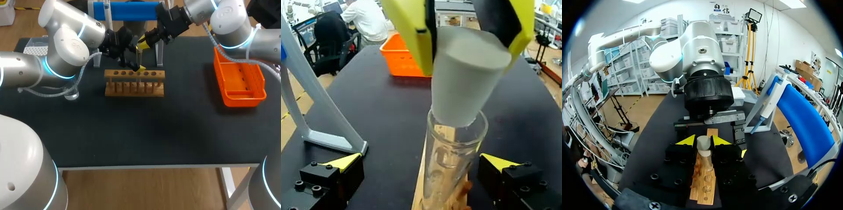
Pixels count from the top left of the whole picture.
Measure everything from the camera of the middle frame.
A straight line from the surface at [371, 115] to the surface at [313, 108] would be 18.7 centimetres long.
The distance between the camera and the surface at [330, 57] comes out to 113.2 centimetres.
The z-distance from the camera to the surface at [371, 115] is 34.7 centimetres.
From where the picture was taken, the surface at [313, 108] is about 36.9 centimetres away.
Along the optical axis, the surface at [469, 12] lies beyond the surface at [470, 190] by 119.2 centimetres.
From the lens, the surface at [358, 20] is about 147.5 centimetres away.
